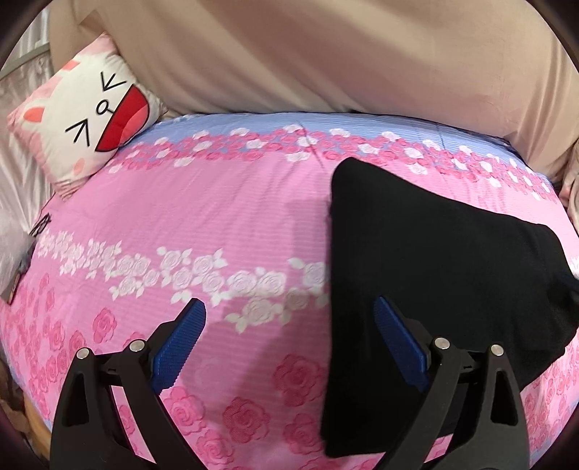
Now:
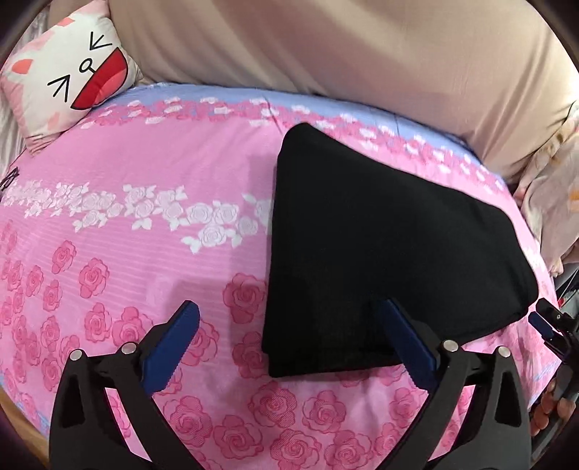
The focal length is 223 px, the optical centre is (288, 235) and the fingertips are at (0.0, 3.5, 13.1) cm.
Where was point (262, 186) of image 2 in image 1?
[310, 244]
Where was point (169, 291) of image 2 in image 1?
[217, 373]
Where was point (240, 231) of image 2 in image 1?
[288, 306]
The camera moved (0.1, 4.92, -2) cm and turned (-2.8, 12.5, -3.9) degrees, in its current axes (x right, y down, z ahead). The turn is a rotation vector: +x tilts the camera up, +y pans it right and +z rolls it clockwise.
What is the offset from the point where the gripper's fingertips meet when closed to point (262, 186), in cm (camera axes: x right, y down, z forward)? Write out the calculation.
Same point in image 1: (310, 244)
Lens distortion: small
Without the rotation = (310, 244) rotated by (2.8, -12.5, 3.9) degrees = (261, 233)
Shift in y = 233 - 186 = 47 px
Pixels from centre = 233 - 235 = -2 px
Depth = (focal length · move down - pixels from centre · move ahead) / shift = (223 · 4.92 - (-2) · (-2)) / 47 = (1097.16 - 4) / 47 = 1093.16 / 47 = 23.3 cm
Right of the camera ≈ -2.8 cm
Down from the camera ≈ -5.3 cm
From the fingertips = (right, down, depth) - fingertips = (-2.8, -5.3, 23.3) - (0.0, 3.5, 13.1) = (-2.8, -8.8, 10.2) cm
Between the fingers? no
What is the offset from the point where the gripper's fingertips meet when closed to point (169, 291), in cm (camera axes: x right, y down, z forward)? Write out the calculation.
Same point in image 1: (217, 373)
Lens distortion: too large to triangulate
Depth by eye ≈ 14.4 cm
Right of the camera ≈ -8.8 cm
Down from the camera ≈ 4.2 cm
From the fingertips = (right, down, depth) - fingertips = (-8.8, 4.2, 14.4) - (0.0, 3.5, 13.1) = (-8.8, 0.7, 1.3) cm
Between the fingers? no
